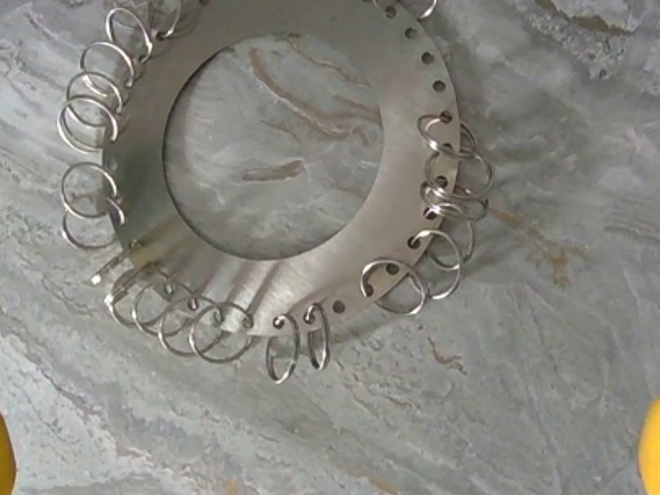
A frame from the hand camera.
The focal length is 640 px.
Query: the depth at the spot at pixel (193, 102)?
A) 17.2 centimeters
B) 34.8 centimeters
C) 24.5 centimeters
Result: C
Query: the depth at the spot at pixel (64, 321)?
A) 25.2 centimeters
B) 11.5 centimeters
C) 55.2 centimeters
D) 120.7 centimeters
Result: A
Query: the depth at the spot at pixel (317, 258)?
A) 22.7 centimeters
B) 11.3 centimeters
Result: A
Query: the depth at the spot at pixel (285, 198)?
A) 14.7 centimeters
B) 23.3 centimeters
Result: B
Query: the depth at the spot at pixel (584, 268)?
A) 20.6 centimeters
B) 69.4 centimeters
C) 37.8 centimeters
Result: A
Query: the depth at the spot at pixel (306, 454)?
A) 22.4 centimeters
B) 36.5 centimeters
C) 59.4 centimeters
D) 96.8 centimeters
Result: A
